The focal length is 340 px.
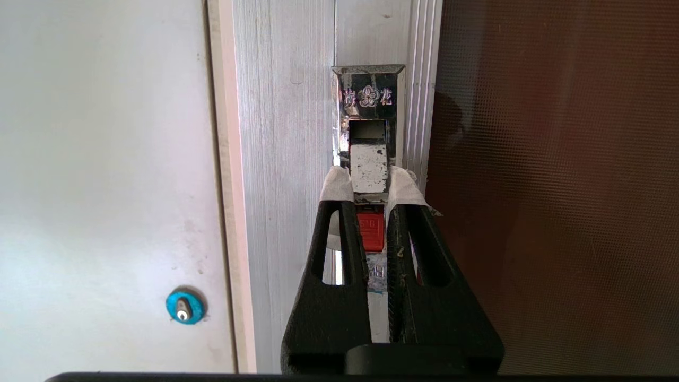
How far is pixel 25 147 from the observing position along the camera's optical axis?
0.372 metres

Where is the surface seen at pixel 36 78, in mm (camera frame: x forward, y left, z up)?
(346, 308, 114)

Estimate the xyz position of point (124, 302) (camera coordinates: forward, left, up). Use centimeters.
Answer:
(42.4, 26.9, -13.9)

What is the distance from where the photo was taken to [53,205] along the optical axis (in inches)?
15.39

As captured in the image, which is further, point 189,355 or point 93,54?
point 189,355

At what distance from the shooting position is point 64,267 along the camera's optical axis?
1.357ft

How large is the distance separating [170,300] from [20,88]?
0.909ft

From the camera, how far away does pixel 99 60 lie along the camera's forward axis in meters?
0.329

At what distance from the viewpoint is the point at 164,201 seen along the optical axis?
0.381 meters

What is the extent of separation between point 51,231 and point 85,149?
116mm

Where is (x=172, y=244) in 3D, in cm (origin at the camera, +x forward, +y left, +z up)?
(39.6, 19.5, -6.2)

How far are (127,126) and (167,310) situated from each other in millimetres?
227

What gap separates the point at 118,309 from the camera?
1.402ft

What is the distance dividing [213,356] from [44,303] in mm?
222

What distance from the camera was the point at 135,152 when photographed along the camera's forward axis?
1.200 ft

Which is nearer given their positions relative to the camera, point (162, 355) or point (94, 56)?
point (94, 56)

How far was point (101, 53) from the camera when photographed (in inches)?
12.82

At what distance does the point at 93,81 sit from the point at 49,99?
0.059 metres

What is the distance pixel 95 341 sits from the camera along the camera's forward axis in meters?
0.444

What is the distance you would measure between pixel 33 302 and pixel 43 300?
1.4 cm
